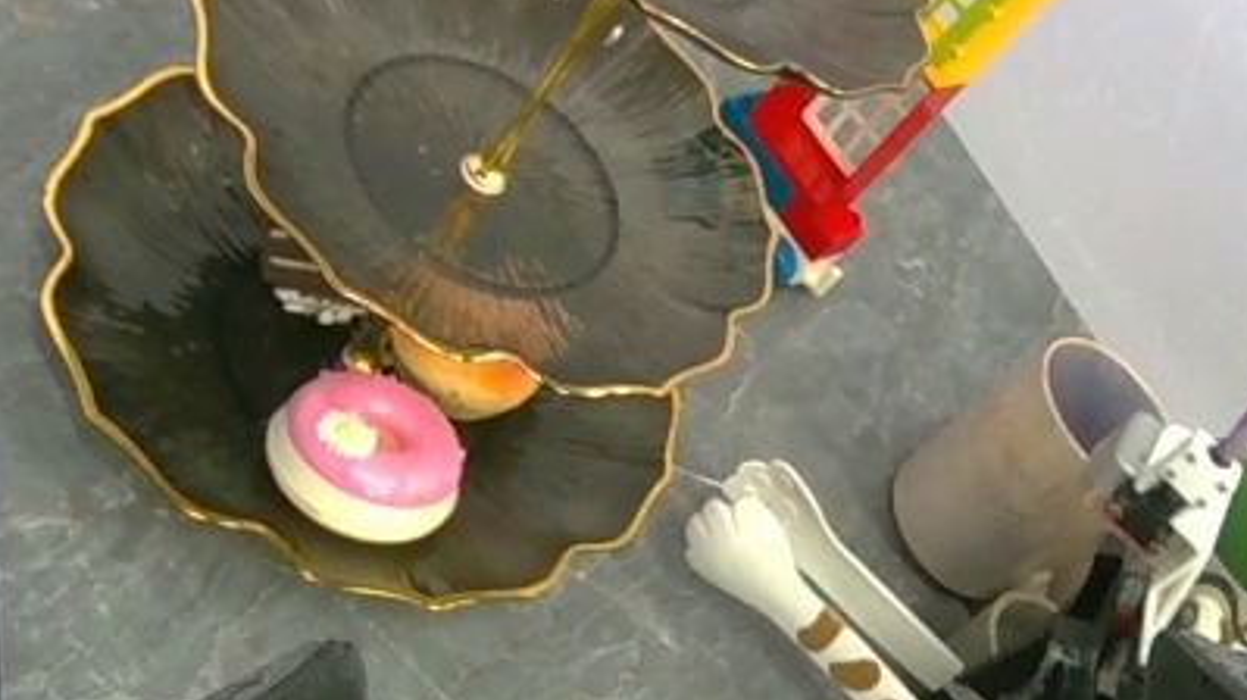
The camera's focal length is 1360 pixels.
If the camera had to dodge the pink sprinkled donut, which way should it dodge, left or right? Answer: right
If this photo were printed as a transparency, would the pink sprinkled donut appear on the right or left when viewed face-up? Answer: left
